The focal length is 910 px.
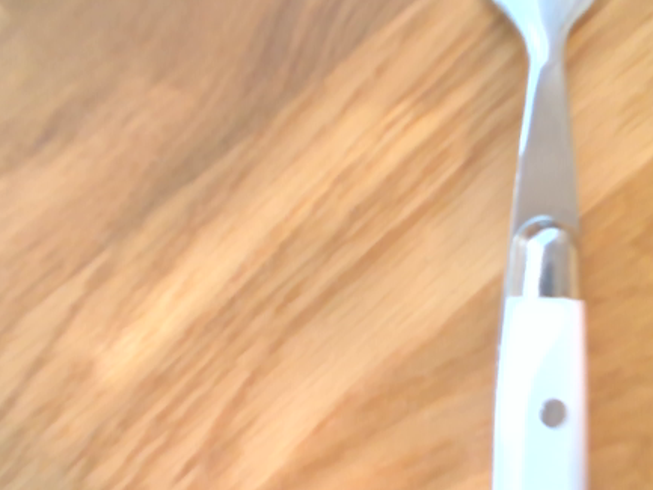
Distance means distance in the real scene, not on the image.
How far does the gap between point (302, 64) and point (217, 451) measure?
0.236 feet

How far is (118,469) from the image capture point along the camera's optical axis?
0.161m

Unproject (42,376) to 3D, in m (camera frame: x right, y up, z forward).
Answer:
(-0.050, -0.023, 0.160)

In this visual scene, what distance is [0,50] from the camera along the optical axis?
0.162 metres

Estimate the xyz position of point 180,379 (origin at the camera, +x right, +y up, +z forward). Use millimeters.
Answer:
(-26, -24, 163)

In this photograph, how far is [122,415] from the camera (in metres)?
0.161

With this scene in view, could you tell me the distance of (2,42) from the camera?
16.2cm

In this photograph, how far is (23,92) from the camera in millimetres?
162

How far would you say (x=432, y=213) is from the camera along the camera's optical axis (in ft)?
0.554

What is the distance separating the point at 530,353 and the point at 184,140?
0.236ft

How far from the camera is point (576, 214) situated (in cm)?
17.1

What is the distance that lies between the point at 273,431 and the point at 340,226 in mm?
39

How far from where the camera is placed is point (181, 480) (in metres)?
0.162

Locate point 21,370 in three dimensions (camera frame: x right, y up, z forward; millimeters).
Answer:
(-54, -22, 160)

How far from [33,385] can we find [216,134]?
55 millimetres

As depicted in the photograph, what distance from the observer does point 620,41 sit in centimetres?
17.4

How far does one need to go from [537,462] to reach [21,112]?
109 millimetres

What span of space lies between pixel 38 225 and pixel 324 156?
0.053 meters
